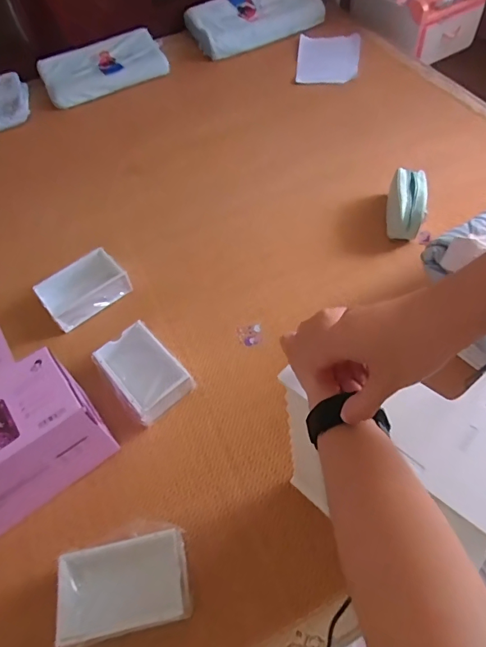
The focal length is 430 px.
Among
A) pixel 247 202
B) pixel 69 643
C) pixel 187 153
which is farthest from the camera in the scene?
pixel 187 153

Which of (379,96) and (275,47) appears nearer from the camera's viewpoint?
(379,96)

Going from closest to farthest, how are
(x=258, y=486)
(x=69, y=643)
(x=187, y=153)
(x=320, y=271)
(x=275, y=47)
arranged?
(x=69, y=643), (x=258, y=486), (x=320, y=271), (x=187, y=153), (x=275, y=47)

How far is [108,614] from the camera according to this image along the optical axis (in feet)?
2.022

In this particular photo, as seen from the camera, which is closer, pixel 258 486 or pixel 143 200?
pixel 258 486

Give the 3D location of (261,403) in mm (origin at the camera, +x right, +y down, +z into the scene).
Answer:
(36, 160, 855)

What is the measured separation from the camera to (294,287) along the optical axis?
1.000m

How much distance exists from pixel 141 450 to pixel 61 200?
76.4cm

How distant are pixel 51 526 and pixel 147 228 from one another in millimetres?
708

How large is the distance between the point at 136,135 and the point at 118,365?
807mm

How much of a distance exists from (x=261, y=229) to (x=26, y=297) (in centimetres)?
60.0

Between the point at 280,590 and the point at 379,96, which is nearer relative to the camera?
the point at 280,590

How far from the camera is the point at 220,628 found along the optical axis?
646 mm

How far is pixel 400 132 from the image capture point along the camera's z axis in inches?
49.06

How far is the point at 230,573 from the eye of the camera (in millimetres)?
687

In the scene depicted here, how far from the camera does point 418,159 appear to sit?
1234mm

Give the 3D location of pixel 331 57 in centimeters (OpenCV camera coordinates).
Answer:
(30.8, -92.1, 148.0)

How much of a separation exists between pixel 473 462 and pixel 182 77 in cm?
157.9

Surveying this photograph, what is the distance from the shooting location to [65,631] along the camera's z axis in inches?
23.75

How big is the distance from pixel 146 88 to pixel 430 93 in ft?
3.080

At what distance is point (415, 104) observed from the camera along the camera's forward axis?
131.3 centimetres

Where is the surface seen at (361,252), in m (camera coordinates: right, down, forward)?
(0.287, -0.172, 1.035)

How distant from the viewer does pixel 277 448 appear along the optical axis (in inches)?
31.60
